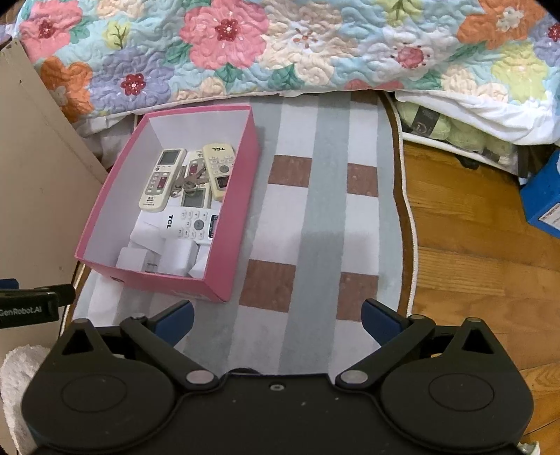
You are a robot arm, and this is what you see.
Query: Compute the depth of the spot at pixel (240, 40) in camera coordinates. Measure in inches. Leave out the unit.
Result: 13.3
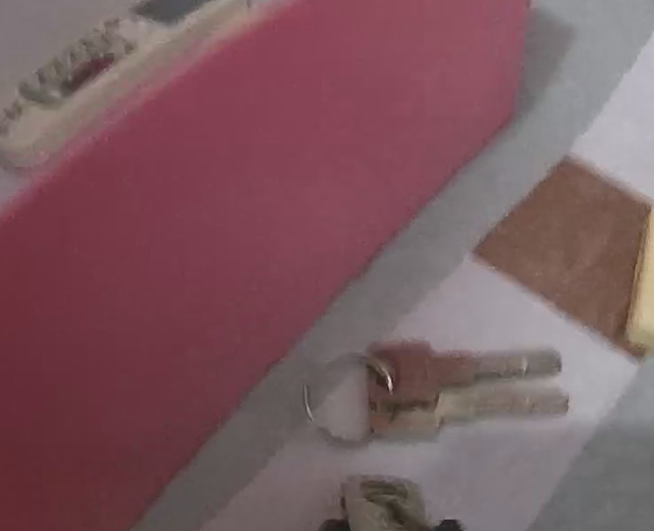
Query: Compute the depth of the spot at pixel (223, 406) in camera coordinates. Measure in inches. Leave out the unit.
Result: 7.3
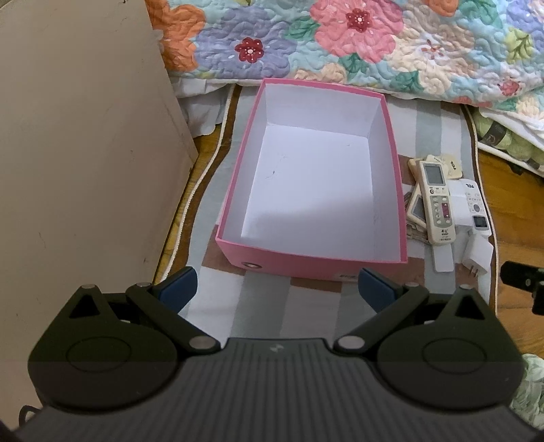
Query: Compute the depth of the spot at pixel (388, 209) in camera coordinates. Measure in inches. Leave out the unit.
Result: 12.7
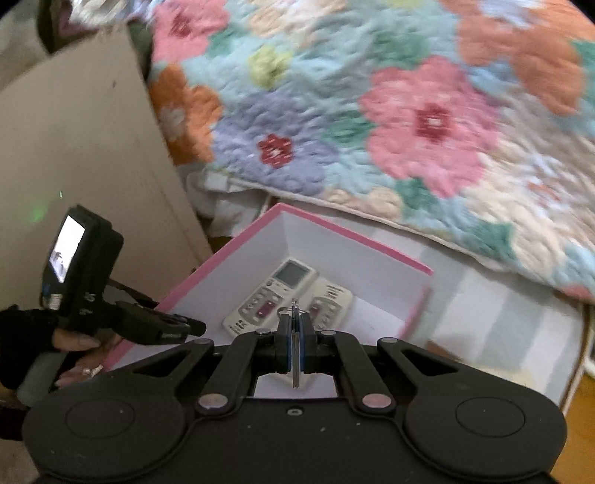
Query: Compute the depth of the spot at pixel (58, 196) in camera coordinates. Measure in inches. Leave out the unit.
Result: 8.8
